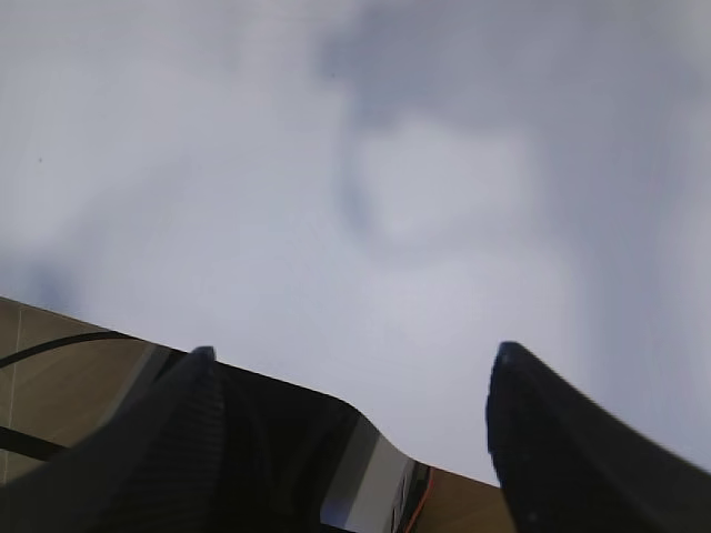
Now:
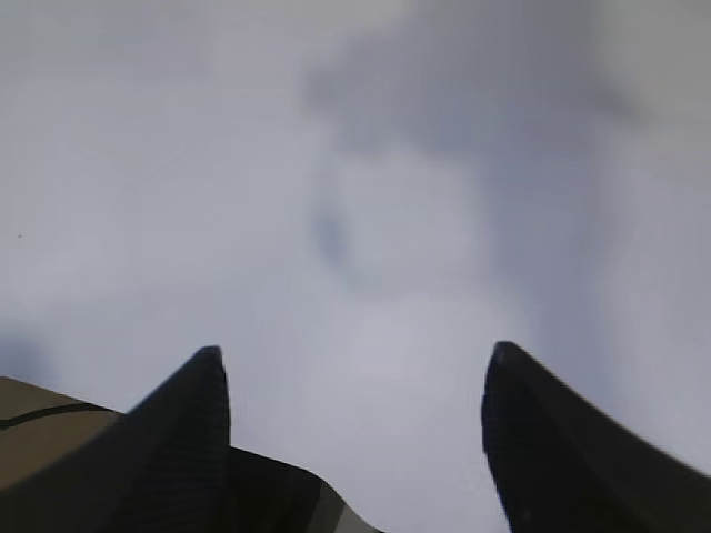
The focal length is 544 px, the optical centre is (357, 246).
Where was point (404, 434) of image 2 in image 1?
[441, 360]
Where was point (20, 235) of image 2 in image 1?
[36, 156]
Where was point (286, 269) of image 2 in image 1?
[311, 185]
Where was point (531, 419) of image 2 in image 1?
on the gripper
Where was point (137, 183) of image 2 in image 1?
[151, 95]
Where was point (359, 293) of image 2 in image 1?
[391, 210]
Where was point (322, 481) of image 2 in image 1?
[355, 408]
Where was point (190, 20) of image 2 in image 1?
out of view
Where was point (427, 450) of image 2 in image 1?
[465, 376]
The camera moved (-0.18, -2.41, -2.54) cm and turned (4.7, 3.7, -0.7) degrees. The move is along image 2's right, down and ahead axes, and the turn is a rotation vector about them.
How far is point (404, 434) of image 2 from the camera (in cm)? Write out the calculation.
Same point in image 1: (441, 360)
Lens distortion: small
With the camera's turn undone = (441, 360) rotated by (-4.7, -3.7, 0.7) degrees = (405, 407)
Disparity in y = 407 - 434 = -27 px
Pixels from centre = 407 - 246 = 161 px
Depth = (focal length * move down - pixels from centre * move ahead) / disparity = (544 * (-2.41) - 161 * (-2.54)) / (-27) = (-1311.04 - (-408.94)) / (-27) = -902.1 / (-27) = 33.4 cm
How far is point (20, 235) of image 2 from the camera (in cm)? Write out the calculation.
Same point in image 1: (36, 156)
Lens distortion: small
With the camera's turn undone = (36, 156) rotated by (-4.7, -3.7, 0.7) degrees = (-9, 194)
Disparity in y = 194 - 235 = -41 px
Pixels from centre = 194 - 246 = -52 px
Depth = (focal length * move down - pixels from centre * move ahead) / disparity = (544 * (-2.41) - (-52) * (-2.54)) / (-41) = (-1311.04 - 132.08) / (-41) = -1443.12 / (-41) = 35.2 cm
